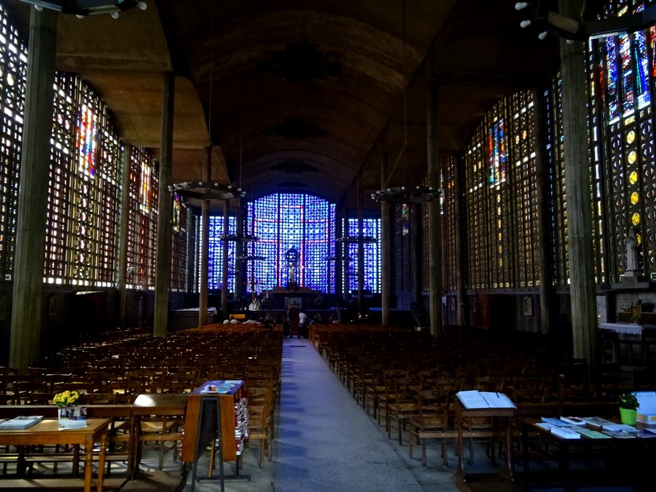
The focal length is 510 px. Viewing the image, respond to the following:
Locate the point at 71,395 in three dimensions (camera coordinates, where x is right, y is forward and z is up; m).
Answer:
(-2.21, 4.36, -1.29)

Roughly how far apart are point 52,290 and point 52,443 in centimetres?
1608

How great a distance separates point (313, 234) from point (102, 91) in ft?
104

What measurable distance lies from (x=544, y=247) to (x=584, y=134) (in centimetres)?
813

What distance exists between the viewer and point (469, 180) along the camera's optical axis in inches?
1072

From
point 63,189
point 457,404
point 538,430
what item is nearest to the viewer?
point 538,430

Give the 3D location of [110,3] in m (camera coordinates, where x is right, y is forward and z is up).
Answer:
(-2.82, 6.56, 3.14)

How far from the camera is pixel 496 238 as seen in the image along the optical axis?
23.8 metres

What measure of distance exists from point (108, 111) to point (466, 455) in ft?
74.5

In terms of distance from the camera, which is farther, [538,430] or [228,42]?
[228,42]

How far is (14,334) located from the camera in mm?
10695

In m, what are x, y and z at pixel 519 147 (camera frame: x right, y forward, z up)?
(8.19, 21.66, 4.19)

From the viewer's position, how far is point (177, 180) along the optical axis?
1460 inches

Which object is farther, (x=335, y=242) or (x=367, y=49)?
(x=335, y=242)

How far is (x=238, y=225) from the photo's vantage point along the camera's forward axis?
41250mm

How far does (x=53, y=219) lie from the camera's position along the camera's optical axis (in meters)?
18.4

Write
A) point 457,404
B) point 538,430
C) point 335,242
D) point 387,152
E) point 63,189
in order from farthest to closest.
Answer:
point 335,242
point 387,152
point 63,189
point 457,404
point 538,430

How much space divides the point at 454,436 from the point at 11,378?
6.34 m

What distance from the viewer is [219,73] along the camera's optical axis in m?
22.8

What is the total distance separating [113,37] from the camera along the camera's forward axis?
657 inches

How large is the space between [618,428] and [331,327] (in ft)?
67.8

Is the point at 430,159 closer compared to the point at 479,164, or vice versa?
the point at 430,159

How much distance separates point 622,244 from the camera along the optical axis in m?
14.7
